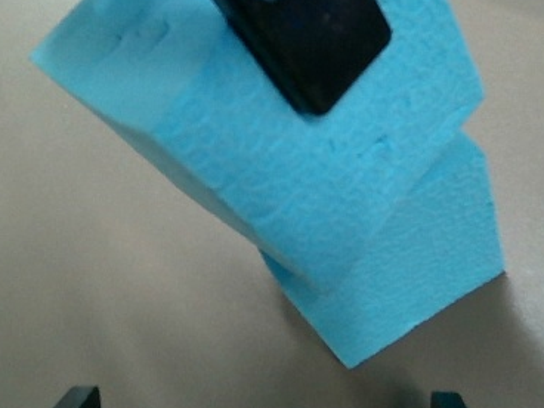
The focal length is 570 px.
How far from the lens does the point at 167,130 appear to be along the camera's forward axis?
91 mm

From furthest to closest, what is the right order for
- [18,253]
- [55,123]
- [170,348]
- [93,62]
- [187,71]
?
1. [55,123]
2. [18,253]
3. [170,348]
4. [93,62]
5. [187,71]

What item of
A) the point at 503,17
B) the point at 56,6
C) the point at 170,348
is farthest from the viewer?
the point at 56,6

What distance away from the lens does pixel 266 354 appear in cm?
19.7

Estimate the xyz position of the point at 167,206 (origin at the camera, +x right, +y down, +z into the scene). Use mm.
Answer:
(-46, 1, 260)

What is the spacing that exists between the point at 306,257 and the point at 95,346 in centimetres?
14.0

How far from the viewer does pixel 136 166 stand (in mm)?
285

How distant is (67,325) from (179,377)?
63 millimetres

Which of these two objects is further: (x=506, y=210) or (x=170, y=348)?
(x=170, y=348)

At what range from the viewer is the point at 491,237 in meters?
0.164

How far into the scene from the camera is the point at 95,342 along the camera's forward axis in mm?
230

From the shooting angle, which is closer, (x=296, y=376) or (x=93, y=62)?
(x=93, y=62)

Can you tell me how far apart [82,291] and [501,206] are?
174mm

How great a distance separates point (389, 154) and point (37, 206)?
229mm

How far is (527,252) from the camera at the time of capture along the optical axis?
18.2 centimetres

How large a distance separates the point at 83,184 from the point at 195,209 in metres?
0.075

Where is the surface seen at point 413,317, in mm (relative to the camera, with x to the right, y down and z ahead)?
(44, 35, 177)

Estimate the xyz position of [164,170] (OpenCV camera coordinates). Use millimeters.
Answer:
(-22, -7, 120)

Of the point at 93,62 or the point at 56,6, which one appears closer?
the point at 93,62

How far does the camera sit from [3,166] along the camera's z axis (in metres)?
0.331

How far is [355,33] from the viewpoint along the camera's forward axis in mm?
97

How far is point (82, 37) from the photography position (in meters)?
0.124
